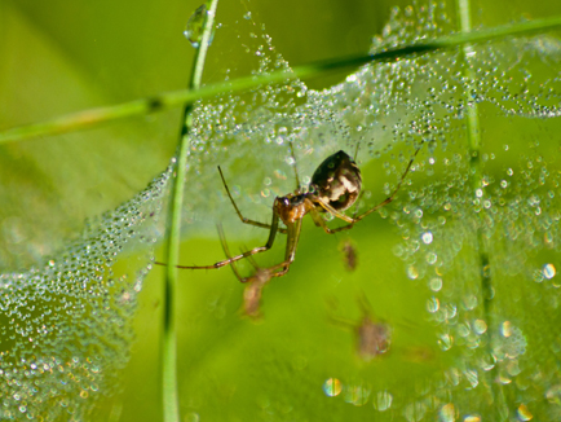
The estimated depth of the spider @ <303, 202> from the camera is 36 millimeters.
From where the picture was taken, the large water droplet @ <197, 26> is about 29 millimeters away.
Along the camera's viewing axis, pixel <8, 193> is 36 millimeters out.
